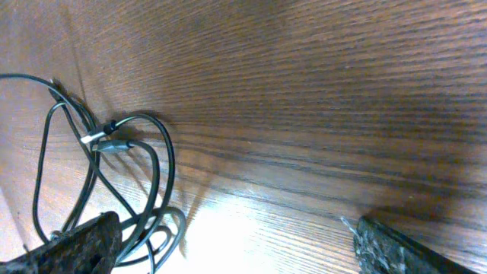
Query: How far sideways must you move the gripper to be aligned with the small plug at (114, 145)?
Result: 3.7 in to the left
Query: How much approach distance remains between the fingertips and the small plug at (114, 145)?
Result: 3.6 in
